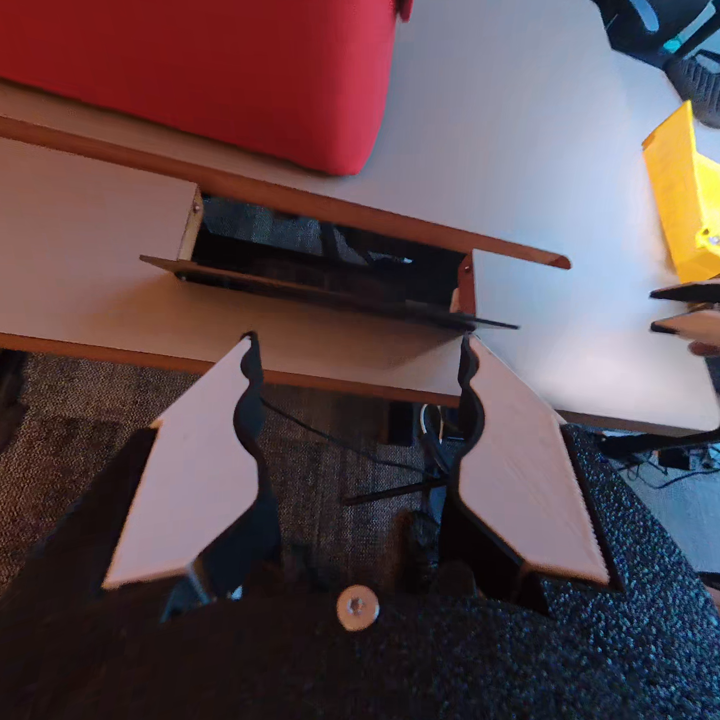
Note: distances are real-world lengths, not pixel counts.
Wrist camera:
The estimated distance from point [375, 578] to point [478, 127] is 38 inches.
Point [45, 253] appears at a camera distance of 11 inches.
The estimated distance from point [390, 112] to point [45, 253] is 14 inches.
